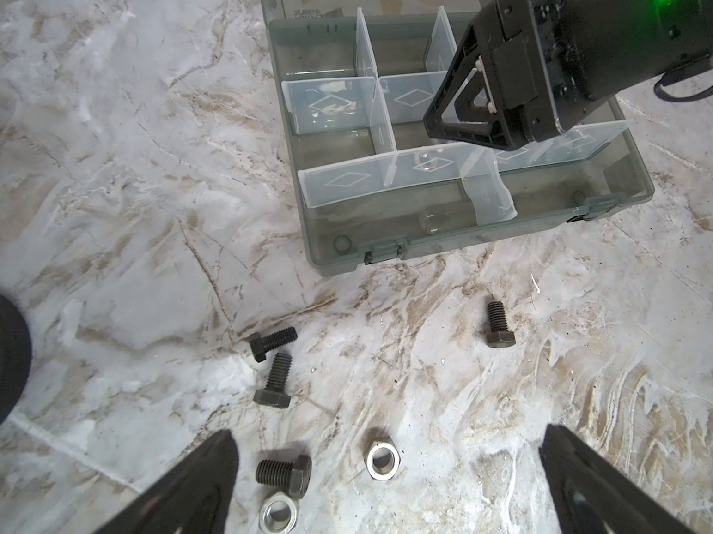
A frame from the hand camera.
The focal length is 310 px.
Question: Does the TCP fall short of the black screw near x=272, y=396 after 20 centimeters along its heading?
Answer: No.

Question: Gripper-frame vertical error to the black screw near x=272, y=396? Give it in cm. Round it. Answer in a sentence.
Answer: The TCP, moving up or down in the end effector's frame to center on the black screw near x=272, y=396, needs to go 8 centimeters down.

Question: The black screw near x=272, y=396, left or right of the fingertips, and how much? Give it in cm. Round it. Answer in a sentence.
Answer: Measured left/right from the fingertips, the black screw near x=272, y=396 sits 8 centimeters to the left.

